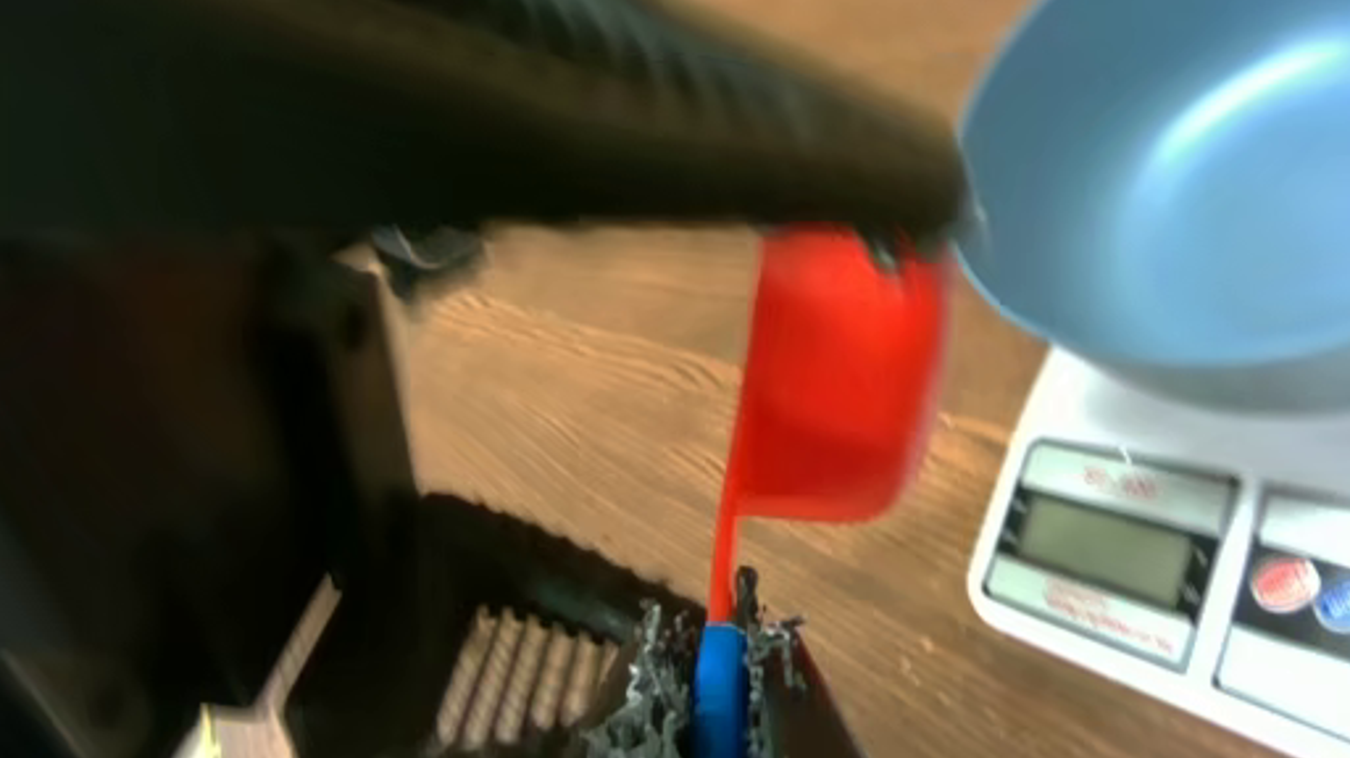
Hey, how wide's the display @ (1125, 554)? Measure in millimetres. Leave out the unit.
19

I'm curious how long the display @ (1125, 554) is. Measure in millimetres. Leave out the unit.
48

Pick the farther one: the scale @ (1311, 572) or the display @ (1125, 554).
display

